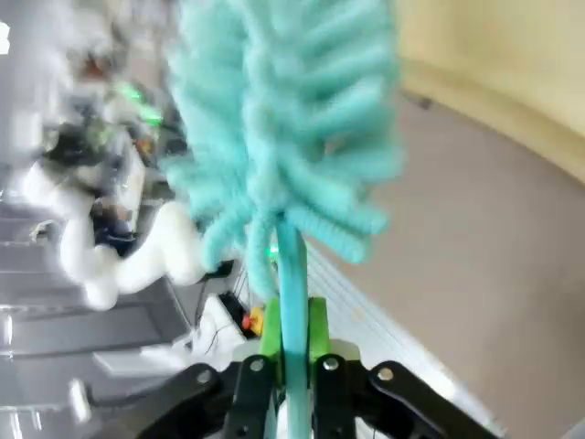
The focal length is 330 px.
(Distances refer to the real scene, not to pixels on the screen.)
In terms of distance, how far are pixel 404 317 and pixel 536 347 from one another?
0.27 meters

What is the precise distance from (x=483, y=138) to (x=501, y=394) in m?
0.45

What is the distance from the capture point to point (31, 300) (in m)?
3.06

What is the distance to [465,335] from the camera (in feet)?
1.69

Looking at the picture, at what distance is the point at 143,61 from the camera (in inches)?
86.27

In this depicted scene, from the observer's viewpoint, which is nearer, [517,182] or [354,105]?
[354,105]

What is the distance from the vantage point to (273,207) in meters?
0.10

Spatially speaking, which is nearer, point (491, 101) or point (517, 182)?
point (491, 101)

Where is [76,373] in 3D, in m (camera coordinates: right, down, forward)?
(-2.243, 1.534, 2.671)

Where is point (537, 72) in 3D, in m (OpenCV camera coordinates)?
(0.288, -0.180, 0.282)

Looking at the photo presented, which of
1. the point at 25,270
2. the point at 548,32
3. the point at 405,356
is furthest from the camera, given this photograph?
the point at 25,270

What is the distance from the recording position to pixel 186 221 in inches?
35.94

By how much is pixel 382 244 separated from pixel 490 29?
45.2 centimetres

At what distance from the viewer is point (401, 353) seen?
0.62 metres

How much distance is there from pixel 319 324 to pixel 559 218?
1.606 feet

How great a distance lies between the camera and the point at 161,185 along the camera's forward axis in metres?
2.61

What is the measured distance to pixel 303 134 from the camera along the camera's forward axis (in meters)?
0.09
